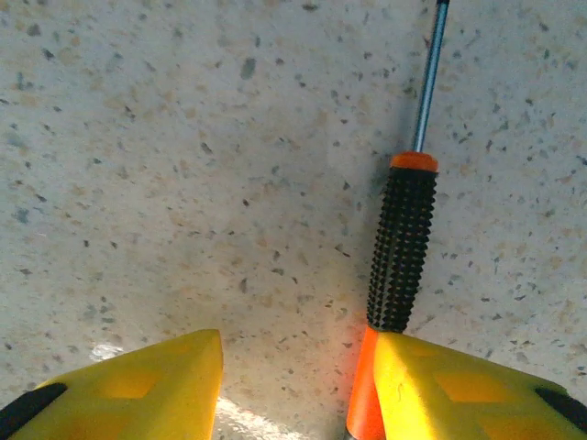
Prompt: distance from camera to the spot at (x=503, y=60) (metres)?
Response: Maybe 0.093 m.

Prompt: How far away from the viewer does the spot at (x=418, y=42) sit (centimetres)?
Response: Roughly 9.0 cm.

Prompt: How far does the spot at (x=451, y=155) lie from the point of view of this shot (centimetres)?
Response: It's roughly 9.6 cm from the lens.

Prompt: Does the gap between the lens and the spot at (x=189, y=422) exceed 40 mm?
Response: yes

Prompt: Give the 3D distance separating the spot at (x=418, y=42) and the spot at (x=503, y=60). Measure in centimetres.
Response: approx 2.4 cm

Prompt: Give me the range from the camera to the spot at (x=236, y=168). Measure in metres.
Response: 0.093 m.

